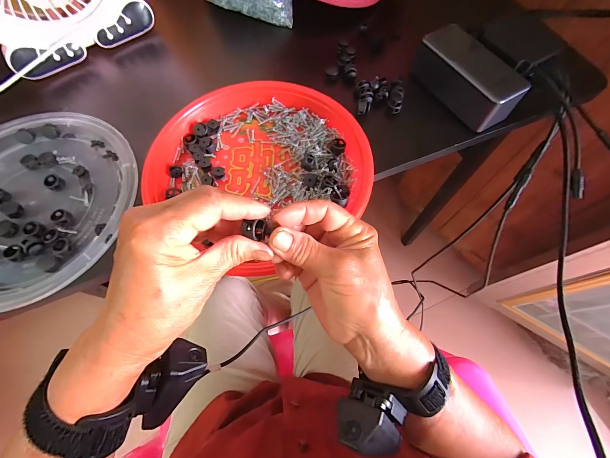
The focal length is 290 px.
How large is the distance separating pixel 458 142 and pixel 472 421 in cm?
28.6

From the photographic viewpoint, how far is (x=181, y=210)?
0.528 feet

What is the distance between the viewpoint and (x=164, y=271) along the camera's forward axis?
6.26 inches

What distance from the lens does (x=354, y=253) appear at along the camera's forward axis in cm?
20.4

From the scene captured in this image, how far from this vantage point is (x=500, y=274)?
85.7 cm

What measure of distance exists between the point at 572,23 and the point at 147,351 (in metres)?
0.683

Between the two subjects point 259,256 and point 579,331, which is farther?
point 579,331

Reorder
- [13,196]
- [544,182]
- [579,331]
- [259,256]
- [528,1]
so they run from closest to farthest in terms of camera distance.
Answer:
[259,256] → [13,196] → [528,1] → [544,182] → [579,331]

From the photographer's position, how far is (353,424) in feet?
0.660

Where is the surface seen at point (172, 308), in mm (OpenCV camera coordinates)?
(-77, 46, 167)

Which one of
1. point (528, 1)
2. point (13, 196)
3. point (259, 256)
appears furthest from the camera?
point (528, 1)

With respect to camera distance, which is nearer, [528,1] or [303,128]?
[303,128]

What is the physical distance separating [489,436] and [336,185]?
0.832ft

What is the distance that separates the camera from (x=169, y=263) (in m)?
0.160

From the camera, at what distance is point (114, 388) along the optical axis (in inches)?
6.56

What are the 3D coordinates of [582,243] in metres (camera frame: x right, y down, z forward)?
(0.553, 0.030, 0.570)

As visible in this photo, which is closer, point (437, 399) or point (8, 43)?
point (437, 399)

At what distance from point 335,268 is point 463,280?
1.002m

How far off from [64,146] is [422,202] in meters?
0.938

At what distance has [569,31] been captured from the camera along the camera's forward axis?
443 millimetres

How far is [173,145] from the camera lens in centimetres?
33.4

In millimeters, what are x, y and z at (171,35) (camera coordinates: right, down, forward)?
(-261, -379, 560)

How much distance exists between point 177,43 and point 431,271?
1073mm
